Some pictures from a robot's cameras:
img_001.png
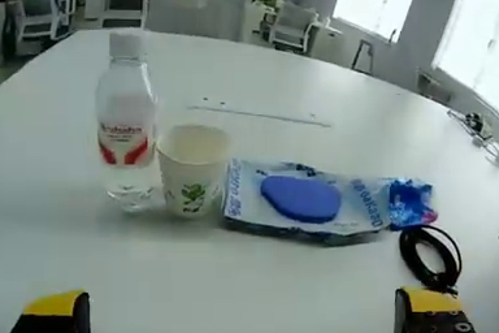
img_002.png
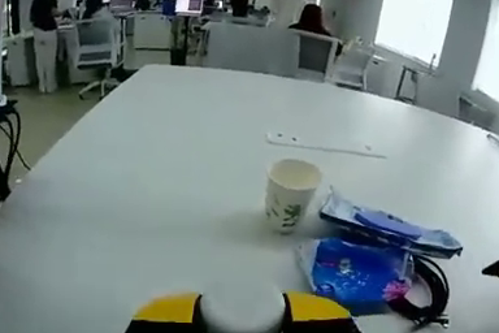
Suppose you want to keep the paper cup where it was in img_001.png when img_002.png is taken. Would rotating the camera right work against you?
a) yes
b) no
b
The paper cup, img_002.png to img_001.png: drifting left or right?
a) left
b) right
a
